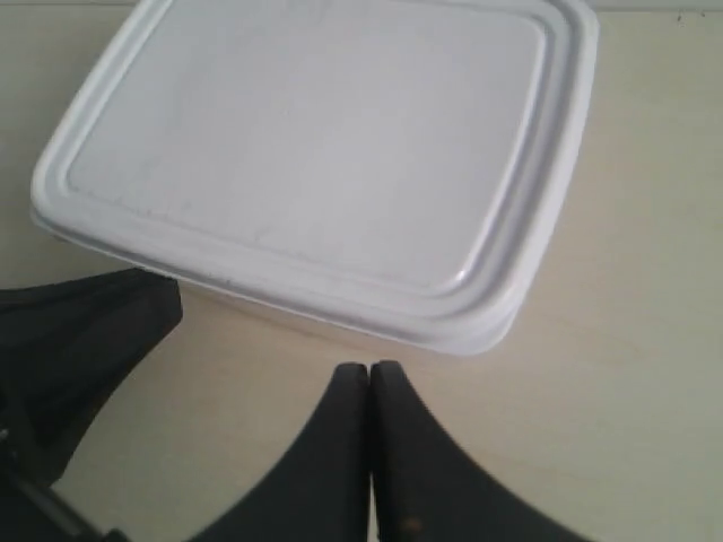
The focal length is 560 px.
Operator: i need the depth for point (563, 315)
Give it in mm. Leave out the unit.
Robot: 202
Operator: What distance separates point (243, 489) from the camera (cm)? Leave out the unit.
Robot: 20.4
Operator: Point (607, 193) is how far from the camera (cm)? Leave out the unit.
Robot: 21.6
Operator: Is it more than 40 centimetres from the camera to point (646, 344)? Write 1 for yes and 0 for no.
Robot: 0
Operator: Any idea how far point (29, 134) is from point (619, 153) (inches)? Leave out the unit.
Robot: 11.5
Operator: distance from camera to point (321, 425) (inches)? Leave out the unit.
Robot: 3.5
